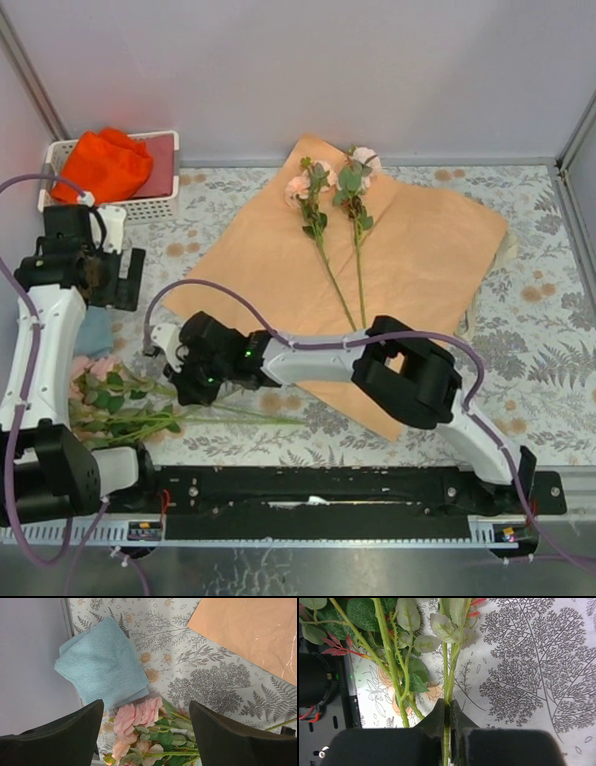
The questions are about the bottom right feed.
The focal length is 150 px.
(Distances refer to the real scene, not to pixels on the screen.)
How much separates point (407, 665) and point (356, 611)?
0.226 ft

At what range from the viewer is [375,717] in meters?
0.179

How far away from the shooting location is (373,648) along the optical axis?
0.150 metres

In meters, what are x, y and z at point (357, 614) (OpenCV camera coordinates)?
(-0.085, -0.064, 0.138)

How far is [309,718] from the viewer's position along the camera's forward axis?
192 millimetres

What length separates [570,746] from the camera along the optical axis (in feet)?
0.430

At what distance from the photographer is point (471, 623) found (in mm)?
149

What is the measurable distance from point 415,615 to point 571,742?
0.188 m

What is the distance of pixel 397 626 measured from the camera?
152 mm

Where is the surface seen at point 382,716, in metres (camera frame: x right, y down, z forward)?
(-0.078, 0.038, 0.177)

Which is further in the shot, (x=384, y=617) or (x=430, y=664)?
(x=430, y=664)

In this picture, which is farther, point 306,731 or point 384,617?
point 306,731

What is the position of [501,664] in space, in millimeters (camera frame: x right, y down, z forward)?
(50, -19, 144)

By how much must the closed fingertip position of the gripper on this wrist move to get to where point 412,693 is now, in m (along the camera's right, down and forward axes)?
(-0.034, -0.009, -0.001)

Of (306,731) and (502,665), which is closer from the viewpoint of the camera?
(502,665)

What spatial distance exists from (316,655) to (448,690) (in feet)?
0.551

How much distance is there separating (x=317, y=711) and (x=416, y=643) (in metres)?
0.153

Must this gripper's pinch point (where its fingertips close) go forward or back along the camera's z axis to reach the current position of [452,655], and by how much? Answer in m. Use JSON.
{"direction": "back", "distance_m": 0.021}

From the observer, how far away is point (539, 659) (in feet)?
0.447

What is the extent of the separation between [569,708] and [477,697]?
81 millimetres

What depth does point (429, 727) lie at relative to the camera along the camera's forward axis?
0.079 meters

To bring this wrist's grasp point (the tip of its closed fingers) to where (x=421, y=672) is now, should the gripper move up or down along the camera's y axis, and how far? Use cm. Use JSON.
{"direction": "up", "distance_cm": 3.0}

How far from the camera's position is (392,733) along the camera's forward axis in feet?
0.109

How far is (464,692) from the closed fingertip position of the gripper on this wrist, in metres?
0.019

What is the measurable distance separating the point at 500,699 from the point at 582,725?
7.0 cm
